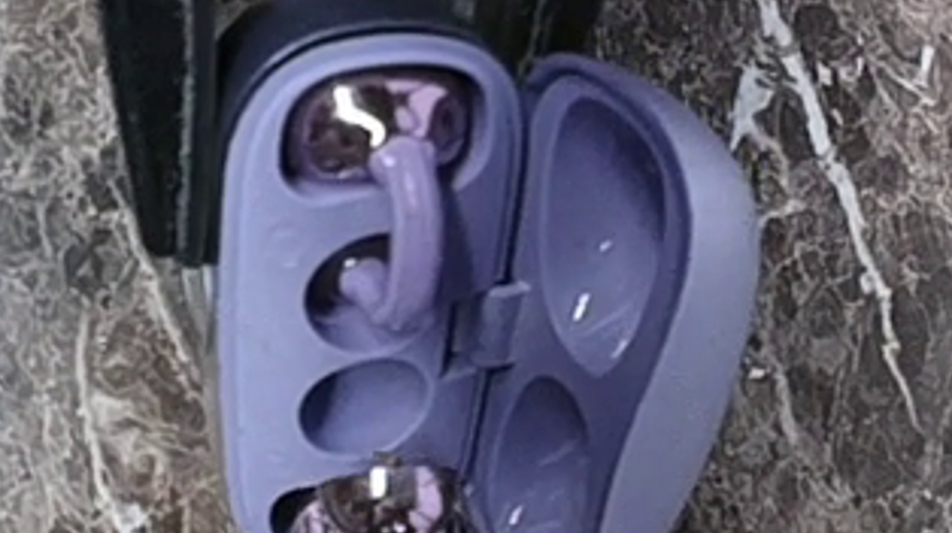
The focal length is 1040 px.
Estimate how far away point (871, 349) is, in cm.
21.7
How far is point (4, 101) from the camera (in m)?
0.189
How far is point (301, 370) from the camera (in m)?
0.094
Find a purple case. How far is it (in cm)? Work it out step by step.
Pixel: (565, 377)
Endpoints: (223, 248), (728, 389)
Size in the image = √((728 - 223)² + (389 - 248)²) = 524 px
Actual size ≈ 4.5 cm
Distance from the camera = focal length × actual size / size in the image = 1040 × 4.5 / 524 = 8.9 cm
